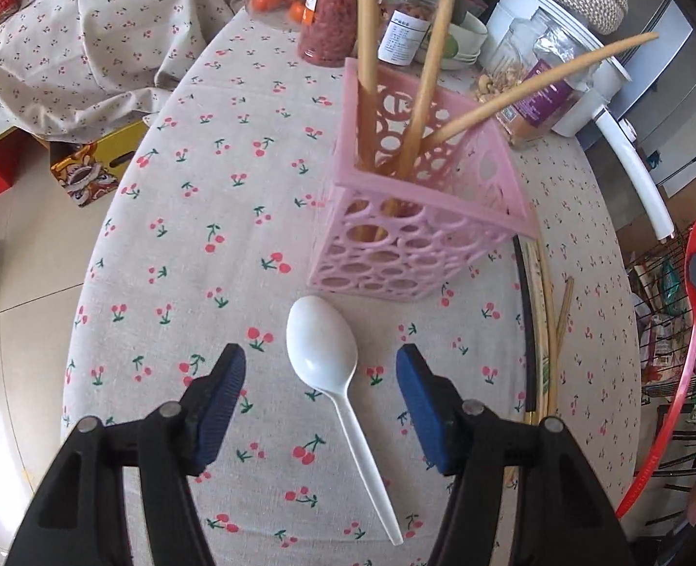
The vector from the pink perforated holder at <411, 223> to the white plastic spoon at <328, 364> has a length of 8.5 cm.
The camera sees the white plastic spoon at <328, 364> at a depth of 14.9 cm.
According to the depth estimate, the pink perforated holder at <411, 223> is 9.9 cm from the camera.
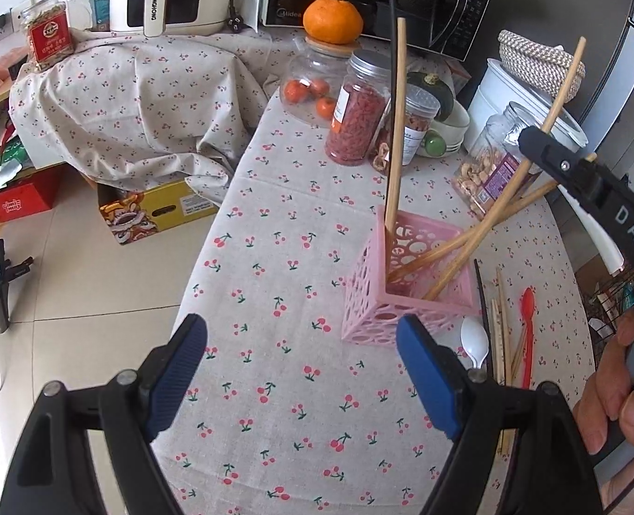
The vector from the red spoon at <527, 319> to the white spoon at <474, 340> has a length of 11.4 cm.
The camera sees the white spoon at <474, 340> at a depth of 25.7 cm.
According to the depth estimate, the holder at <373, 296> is 17.1 cm from the camera.
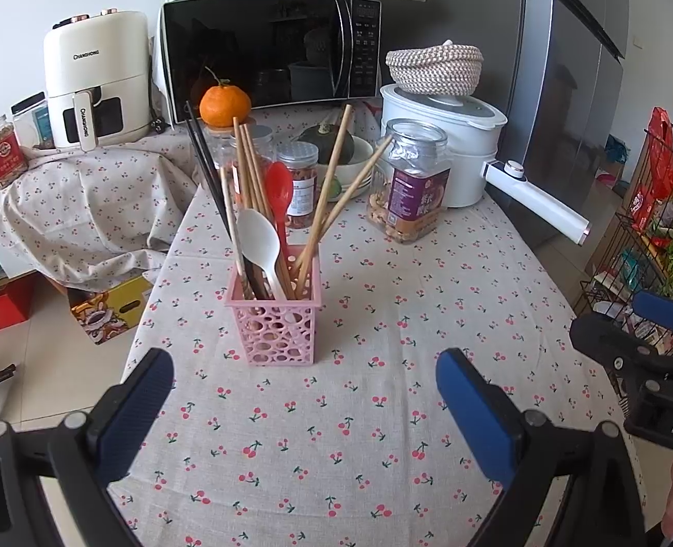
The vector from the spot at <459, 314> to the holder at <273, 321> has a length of 23.8 cm.
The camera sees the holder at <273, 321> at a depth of 25.9 cm.
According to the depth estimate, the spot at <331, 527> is 19.7 cm from the camera.
